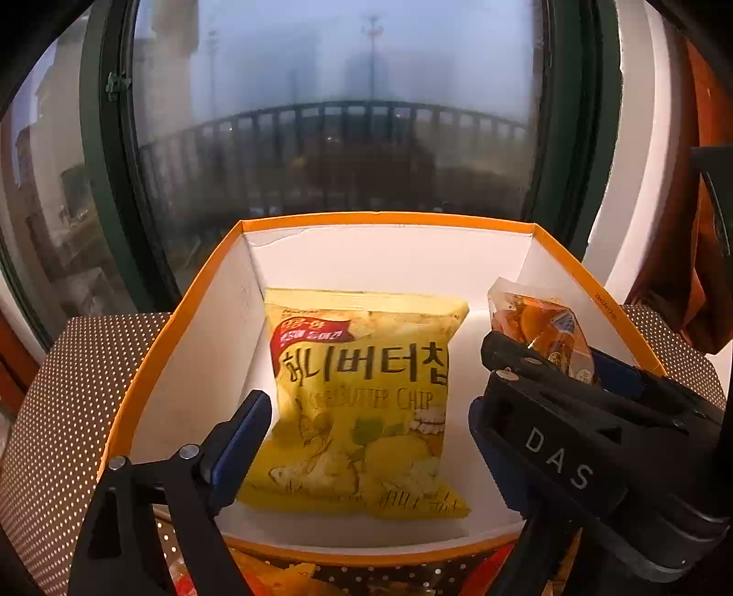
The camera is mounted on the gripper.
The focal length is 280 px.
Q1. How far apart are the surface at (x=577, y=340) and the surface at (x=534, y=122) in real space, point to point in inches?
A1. 17.9 in

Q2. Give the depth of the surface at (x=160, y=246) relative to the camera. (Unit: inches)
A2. 18.2 in

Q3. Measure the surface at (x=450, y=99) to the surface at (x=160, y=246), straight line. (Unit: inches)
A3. 24.4 in

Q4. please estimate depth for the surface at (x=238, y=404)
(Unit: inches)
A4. 8.8 in

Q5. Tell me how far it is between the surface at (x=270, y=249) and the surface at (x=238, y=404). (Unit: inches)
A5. 5.9 in

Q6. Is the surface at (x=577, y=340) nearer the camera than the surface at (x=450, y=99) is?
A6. yep

